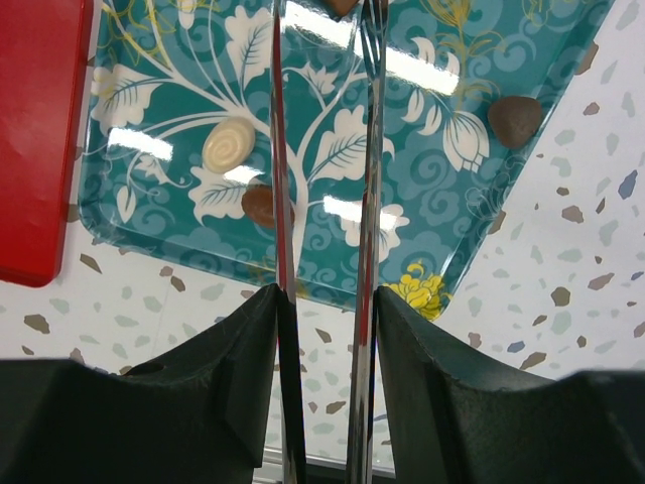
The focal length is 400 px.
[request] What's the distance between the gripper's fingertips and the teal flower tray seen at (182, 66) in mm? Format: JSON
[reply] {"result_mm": 173}
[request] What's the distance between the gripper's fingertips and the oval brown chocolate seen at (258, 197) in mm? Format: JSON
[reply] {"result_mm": 120}
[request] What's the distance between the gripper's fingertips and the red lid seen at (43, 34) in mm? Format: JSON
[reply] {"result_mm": 224}
